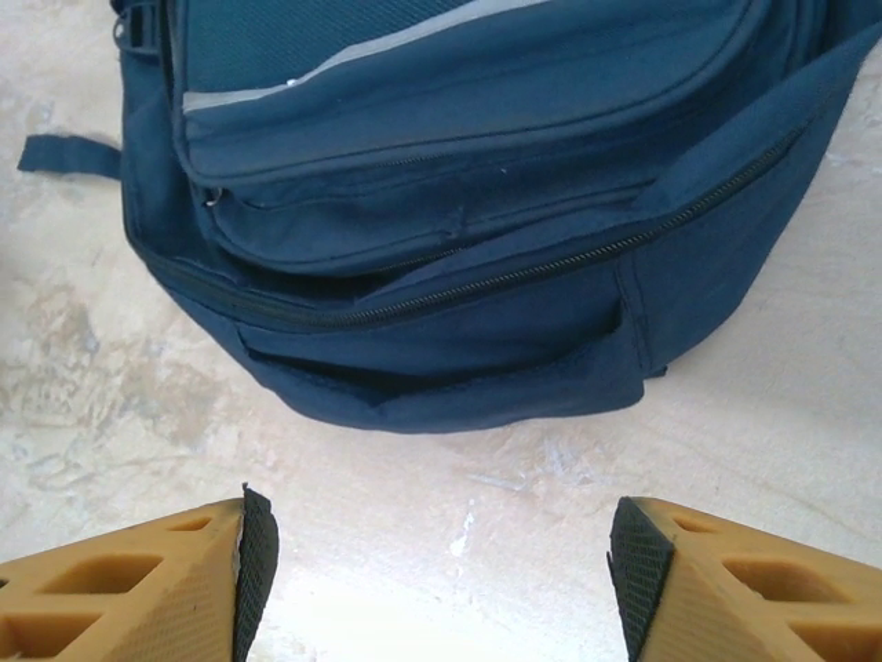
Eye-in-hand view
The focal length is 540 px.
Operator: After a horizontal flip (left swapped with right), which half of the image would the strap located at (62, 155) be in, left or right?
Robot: right
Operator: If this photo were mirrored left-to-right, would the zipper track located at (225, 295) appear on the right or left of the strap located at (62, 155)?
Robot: left
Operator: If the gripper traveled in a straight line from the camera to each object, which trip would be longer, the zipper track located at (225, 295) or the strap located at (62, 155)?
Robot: the strap
